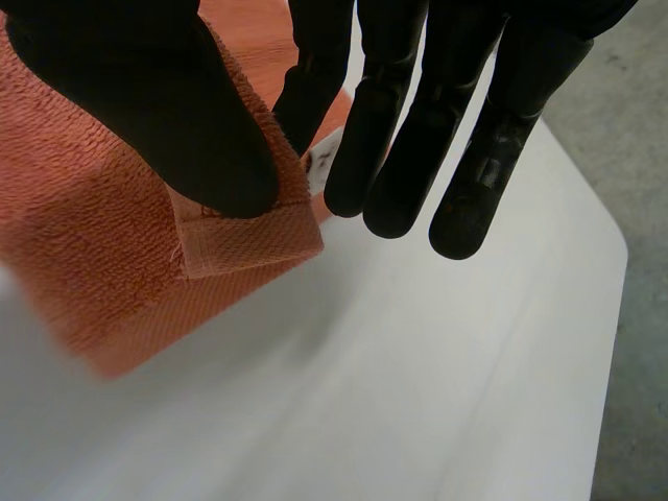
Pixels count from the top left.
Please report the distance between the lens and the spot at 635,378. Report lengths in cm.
70.2 cm

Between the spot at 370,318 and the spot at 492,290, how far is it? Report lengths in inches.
5.5 in

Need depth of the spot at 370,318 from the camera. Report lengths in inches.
10.4 in

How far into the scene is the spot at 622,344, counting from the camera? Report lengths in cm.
68.8 cm

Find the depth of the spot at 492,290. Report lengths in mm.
347 mm

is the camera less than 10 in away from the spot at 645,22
No

